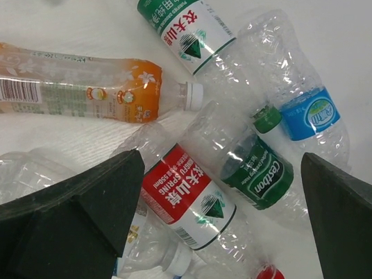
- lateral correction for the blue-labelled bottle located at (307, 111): right
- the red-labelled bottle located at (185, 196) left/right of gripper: left
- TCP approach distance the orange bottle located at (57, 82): 110 mm
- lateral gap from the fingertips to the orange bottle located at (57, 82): 148 mm left
